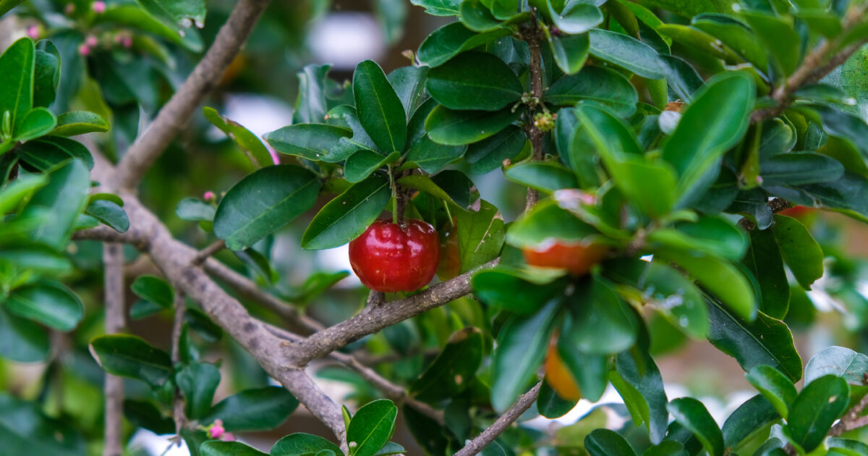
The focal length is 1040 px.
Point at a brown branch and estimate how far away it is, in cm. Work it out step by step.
Position in the image: (380, 318)
Opposite edges: (290, 356), (498, 260)
Size in the image = √((498 - 290)² + (356 - 260)²) = 229 px
Actual size ≈ 5.6 cm
Distance from the camera = focal length × actual size / size in the image = 1040 × 5.6 / 229 = 25.4 cm
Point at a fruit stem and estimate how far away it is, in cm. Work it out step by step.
Position in the image: (393, 195)
Opposite edges: (390, 163), (396, 223)
Size in the image = √((396 - 390)² + (223 - 163)²) = 60 px
Actual size ≈ 1.4 cm
Distance from the camera = focal length × actual size / size in the image = 1040 × 1.4 / 60 = 24.3 cm
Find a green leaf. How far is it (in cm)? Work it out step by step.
Position in the image: (709, 129)
Opposite edges: (676, 194), (742, 74)
Size in the image = √((742 - 676)² + (194 - 74)²) = 137 px
Actual size ≈ 2.6 cm
Distance from the camera = focal length × actual size / size in the image = 1040 × 2.6 / 137 = 19.7 cm
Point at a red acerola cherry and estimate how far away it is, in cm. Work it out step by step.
Position in the image: (396, 255)
Opposite edges: (350, 262), (439, 249)
Size in the image = √((439 - 350)² + (262 - 249)²) = 90 px
Actual size ≈ 2.1 cm
Distance from the camera = focal length × actual size / size in the image = 1040 × 2.1 / 90 = 24.3 cm
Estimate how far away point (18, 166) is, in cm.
24.2
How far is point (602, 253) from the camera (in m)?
0.20
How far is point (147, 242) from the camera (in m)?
0.33
